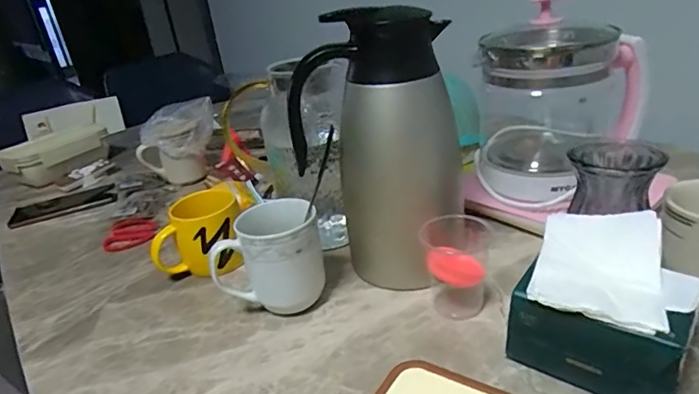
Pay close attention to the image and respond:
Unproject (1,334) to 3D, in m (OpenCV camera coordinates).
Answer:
(-0.478, 0.188, 0.670)

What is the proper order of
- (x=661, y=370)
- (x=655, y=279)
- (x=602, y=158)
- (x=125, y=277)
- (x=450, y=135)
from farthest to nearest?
(x=125, y=277)
(x=450, y=135)
(x=602, y=158)
(x=655, y=279)
(x=661, y=370)

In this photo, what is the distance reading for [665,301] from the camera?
0.355 meters

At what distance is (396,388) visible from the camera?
386 millimetres

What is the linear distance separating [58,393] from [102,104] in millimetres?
1154

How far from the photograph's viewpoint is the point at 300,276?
1.591 ft

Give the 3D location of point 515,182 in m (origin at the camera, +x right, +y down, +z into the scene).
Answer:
(0.206, -0.018, 0.608)

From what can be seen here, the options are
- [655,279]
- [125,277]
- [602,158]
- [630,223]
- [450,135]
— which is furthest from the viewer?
[125,277]

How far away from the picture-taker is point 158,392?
434 millimetres

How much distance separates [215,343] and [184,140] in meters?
0.427

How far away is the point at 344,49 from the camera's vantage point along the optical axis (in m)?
0.465

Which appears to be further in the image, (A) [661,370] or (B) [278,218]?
(B) [278,218]

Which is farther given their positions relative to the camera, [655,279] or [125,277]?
[125,277]

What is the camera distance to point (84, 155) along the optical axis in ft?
3.094

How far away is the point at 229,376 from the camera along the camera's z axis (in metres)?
0.443

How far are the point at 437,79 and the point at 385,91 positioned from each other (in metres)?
0.052

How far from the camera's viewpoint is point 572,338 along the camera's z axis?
1.210ft

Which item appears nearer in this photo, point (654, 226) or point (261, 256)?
point (654, 226)

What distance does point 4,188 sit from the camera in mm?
887

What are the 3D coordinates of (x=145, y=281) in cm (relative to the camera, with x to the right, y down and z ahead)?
(-25.1, 10.3, 59.7)

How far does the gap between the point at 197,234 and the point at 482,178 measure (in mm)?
367

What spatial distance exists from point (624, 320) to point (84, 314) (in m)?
0.536

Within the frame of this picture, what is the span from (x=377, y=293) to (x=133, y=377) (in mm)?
251
